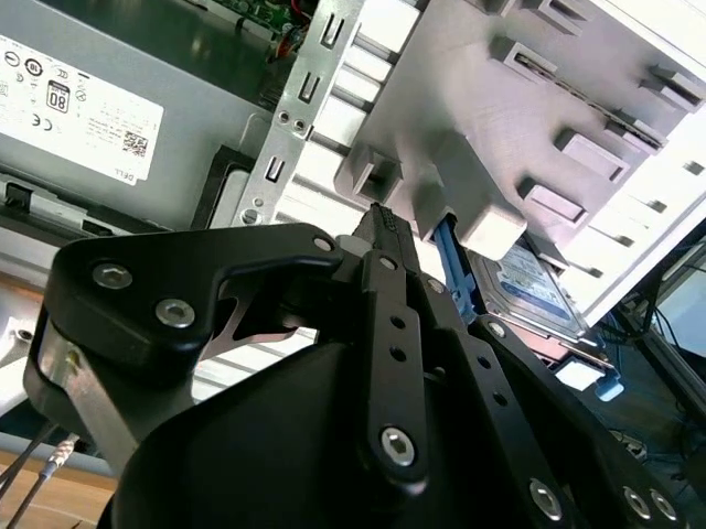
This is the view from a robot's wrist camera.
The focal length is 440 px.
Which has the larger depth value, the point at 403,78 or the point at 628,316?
The point at 628,316
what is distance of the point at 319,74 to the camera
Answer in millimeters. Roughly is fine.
Approximately 166 mm
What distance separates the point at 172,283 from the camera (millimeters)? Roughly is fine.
Approximately 82 mm
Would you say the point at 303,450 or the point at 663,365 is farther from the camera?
The point at 663,365
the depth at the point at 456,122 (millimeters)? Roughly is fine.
Approximately 338 mm
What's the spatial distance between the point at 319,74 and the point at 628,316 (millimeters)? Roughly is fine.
Approximately 1262 mm
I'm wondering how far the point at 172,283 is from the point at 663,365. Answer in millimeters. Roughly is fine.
Approximately 1306 mm
